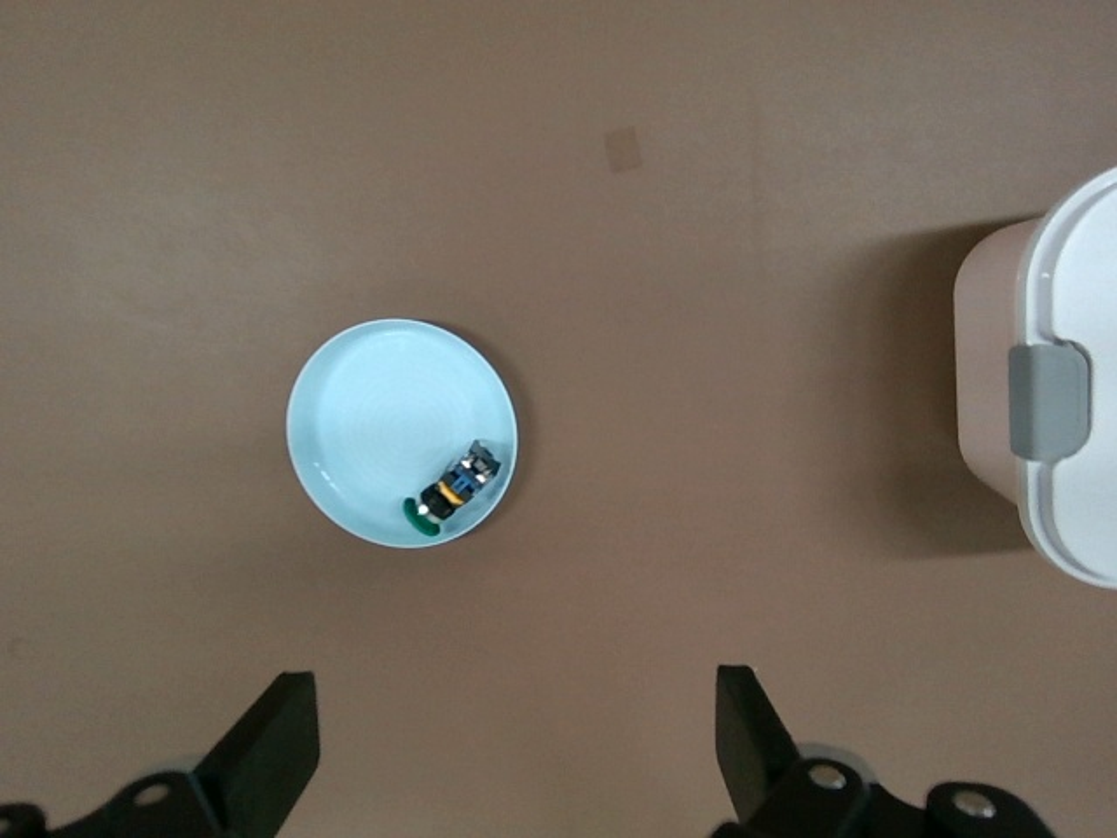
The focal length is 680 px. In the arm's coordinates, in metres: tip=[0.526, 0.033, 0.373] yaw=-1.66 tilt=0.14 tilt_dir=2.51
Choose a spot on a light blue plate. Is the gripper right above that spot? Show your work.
Light blue plate: pixel (393, 400)
Where the gripper would land: (586, 404)
Error right in the picture ≈ -0.156 m
Error up in the picture ≈ 0.004 m
Picture right, in the arm's axes = (cos(yaw), sin(yaw)) = (cos(-1.66), sin(-1.66)) = (-0.089, -0.996)
Picture up, in the arm's axes = (-sin(yaw), cos(yaw)) = (0.996, -0.089)
Move = error right × picture right + error up × picture up = -0.156 × (-0.089, -0.996) + 0.004 × (0.996, -0.089) = (0.018, 0.155) m
Target = tip + move = (0.526, 0.033) + (0.018, 0.155) = (0.544, 0.188) m
Distance to move = √(0.018² + 0.155²) = 0.156 m
Lined up (within 0.02 m)? 0.156 ≥ 0.02, so no
